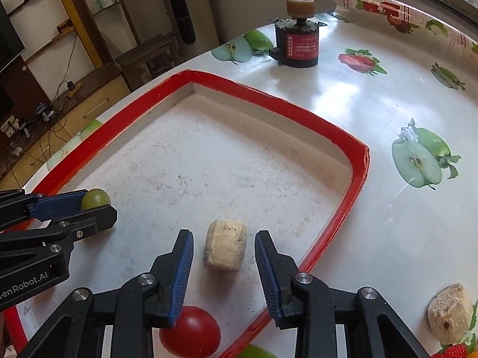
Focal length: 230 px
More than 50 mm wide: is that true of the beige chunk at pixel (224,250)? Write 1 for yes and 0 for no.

0

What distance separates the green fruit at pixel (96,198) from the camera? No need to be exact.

154 mm

